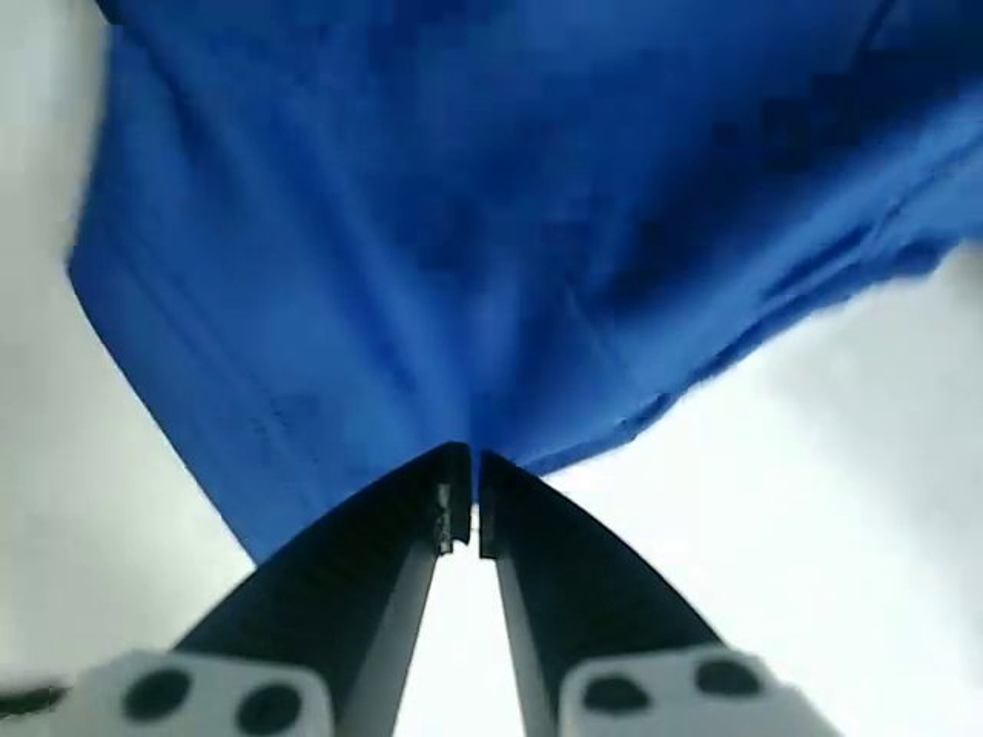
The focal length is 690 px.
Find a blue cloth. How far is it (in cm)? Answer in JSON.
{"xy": [387, 229], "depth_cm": 15.5}
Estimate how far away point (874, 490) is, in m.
0.185
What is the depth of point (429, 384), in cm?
16.6
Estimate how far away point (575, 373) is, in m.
0.162
